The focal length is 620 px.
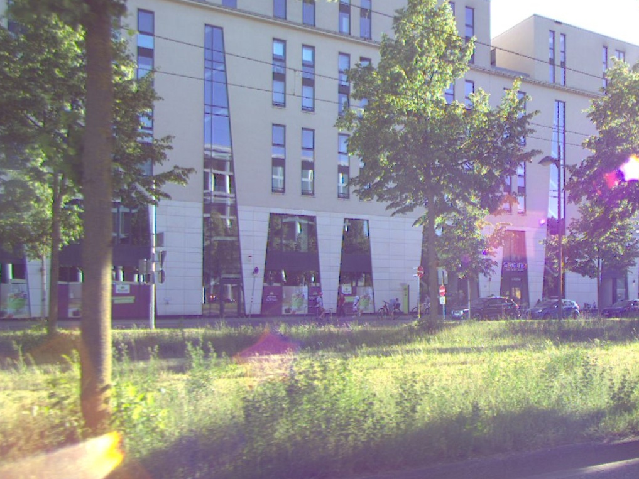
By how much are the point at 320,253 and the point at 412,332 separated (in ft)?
91.9

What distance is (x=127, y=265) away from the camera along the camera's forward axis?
40.1m

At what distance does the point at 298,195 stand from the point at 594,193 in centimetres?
2490

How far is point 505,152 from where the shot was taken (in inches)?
760

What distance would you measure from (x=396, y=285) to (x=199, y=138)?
17108mm

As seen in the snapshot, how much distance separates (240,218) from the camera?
4265 centimetres

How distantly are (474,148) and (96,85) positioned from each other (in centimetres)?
1680

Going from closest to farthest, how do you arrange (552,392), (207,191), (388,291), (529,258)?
(552,392) < (207,191) < (388,291) < (529,258)

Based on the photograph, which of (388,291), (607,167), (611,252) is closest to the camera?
(607,167)

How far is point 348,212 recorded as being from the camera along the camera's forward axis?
4564cm

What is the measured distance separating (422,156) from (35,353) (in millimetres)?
11722

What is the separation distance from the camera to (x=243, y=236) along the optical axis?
42.7 metres

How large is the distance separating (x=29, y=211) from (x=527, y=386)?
23.9 metres

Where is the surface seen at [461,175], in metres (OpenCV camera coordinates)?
(4.48, -1.96, 19.19)

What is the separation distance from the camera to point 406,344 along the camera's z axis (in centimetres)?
1408

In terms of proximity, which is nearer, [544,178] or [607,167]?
[607,167]

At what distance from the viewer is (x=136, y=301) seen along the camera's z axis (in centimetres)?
4017

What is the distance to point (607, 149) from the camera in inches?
856

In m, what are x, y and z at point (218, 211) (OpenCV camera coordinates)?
(-6.88, -1.85, 45.61)

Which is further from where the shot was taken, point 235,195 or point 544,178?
point 544,178

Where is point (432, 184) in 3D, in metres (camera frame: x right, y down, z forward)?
(3.56, -1.67, 19.17)

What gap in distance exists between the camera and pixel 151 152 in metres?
16.9

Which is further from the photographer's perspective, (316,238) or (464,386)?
(316,238)
